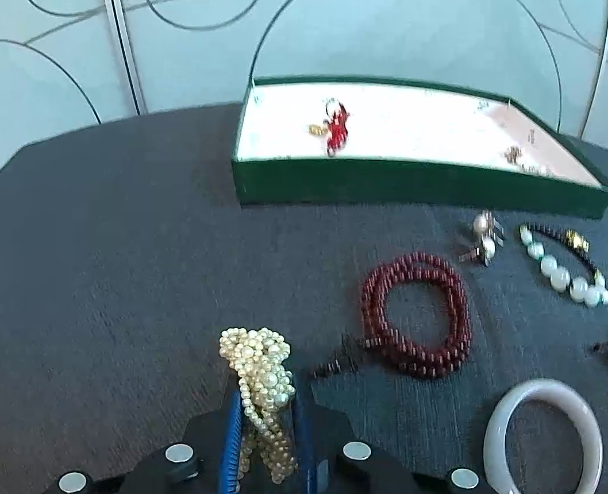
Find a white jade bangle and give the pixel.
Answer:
(543, 453)

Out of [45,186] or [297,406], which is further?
[45,186]

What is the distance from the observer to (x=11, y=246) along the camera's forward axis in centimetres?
21.5

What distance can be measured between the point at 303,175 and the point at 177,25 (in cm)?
32.4

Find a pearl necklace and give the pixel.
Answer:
(259,367)

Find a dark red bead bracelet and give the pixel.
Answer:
[417, 315]

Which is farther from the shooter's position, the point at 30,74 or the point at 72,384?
the point at 30,74

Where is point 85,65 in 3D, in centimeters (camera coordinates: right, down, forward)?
(-29.3, -27.1, 37.8)

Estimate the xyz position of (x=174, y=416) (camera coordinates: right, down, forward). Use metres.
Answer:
(-0.053, 0.069, 0.126)

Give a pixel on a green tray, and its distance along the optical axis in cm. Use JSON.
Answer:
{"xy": [414, 183], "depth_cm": 22.6}

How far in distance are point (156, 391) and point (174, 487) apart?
0.283ft

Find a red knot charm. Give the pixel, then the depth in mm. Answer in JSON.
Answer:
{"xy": [338, 127], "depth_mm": 299}

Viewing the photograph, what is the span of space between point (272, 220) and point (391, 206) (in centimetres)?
8.1

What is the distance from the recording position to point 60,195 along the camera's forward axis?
0.267 m

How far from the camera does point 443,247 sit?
0.205 m

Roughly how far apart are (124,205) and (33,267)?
0.278ft

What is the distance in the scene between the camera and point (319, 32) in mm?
388

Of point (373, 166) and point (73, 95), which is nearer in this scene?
point (373, 166)

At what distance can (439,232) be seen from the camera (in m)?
0.215

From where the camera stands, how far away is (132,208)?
23.9 cm

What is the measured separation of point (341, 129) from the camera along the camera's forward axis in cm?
29.6

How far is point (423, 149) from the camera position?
0.993 feet
